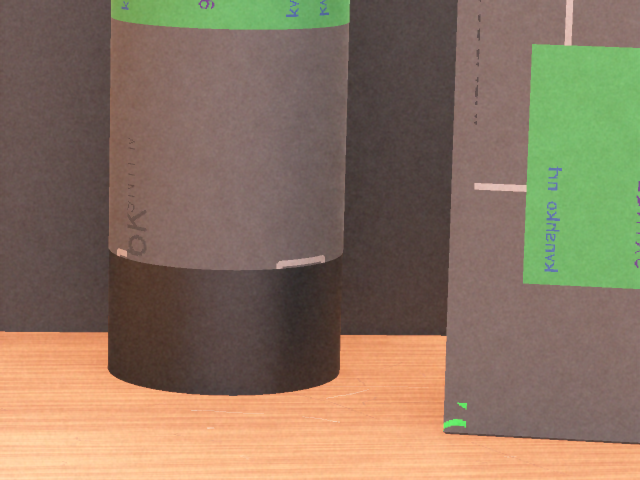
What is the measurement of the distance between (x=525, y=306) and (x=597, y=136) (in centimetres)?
5.4

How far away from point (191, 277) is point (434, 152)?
128 mm

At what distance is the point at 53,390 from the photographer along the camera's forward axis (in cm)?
78.3

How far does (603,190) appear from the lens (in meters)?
0.722

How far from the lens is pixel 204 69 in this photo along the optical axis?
30.09 inches

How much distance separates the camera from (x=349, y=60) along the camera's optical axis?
0.859m

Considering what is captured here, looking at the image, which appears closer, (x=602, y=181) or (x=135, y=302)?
(x=602, y=181)

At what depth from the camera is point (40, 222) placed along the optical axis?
33.91 inches

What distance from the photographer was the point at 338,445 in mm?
724

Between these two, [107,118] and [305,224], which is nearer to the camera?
[305,224]

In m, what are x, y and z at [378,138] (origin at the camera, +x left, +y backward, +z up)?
(-0.020, -0.865, 0.035)

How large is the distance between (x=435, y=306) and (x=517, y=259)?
150 mm

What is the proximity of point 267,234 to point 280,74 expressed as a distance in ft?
0.164

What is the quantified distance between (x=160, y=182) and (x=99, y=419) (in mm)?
78

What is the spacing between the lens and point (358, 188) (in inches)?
34.14

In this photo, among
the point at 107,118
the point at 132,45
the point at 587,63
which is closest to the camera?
the point at 587,63

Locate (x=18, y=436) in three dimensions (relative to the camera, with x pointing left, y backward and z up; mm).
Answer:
(88, -726, -57)

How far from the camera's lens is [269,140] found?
0.770 meters

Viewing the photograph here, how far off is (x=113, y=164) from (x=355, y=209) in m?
0.108

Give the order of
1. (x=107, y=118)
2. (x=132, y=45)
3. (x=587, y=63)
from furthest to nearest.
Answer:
(x=107, y=118) → (x=132, y=45) → (x=587, y=63)

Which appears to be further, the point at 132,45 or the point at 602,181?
the point at 132,45

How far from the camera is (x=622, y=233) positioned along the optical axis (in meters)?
0.723

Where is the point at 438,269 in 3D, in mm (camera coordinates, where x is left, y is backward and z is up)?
(-41, -874, -10)
